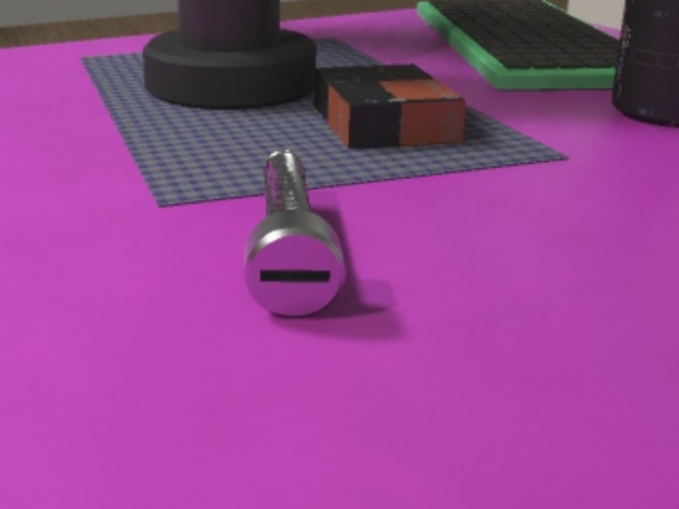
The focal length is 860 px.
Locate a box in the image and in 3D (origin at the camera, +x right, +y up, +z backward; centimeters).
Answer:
(389, 105), at (2.8, 8.7, -50.5)

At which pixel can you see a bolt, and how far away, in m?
[291, 246], 0.322 m

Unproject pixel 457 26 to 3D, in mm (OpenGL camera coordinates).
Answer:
(104, 205, -780)

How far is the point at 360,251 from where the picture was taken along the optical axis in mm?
393

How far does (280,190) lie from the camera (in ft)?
1.252

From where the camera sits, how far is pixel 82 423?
0.272 metres

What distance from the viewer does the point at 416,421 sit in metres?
0.286

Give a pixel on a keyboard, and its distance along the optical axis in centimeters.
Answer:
(526, 44), 70.7 centimeters

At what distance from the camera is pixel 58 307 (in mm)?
334

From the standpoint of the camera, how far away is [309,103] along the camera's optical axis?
0.595m

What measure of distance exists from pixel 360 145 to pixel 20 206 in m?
0.200

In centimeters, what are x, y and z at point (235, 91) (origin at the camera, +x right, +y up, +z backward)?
(-6.9, 10.9, -56.8)

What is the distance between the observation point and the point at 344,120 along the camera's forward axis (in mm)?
514

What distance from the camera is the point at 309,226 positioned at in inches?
12.78
